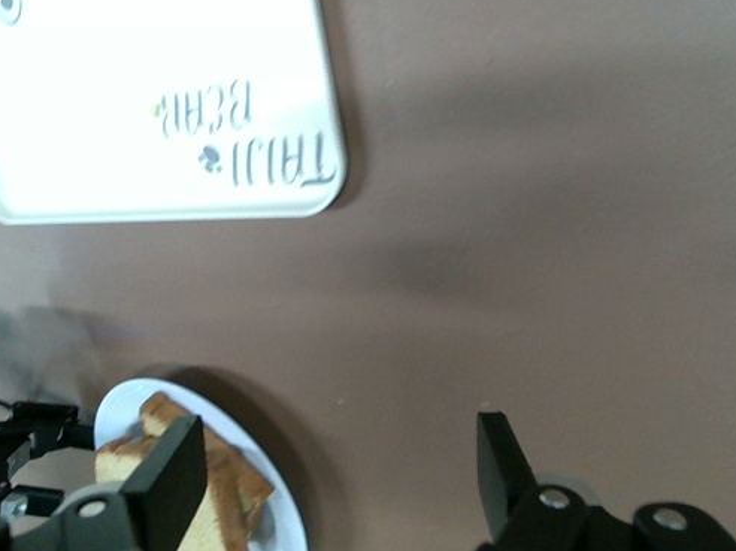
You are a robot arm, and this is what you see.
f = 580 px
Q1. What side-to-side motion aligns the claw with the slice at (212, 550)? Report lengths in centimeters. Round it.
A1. 10 centimetres to the left.

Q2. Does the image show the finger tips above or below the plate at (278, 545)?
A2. Above.

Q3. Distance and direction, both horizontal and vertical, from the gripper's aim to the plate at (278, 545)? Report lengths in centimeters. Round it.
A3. 6 centimetres to the left; 22 centimetres down.

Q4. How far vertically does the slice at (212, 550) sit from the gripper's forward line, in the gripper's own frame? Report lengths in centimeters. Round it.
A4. 19 centimetres down.

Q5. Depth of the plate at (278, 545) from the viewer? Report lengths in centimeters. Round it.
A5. 44 centimetres.

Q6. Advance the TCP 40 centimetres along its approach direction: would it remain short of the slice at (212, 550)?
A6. No.

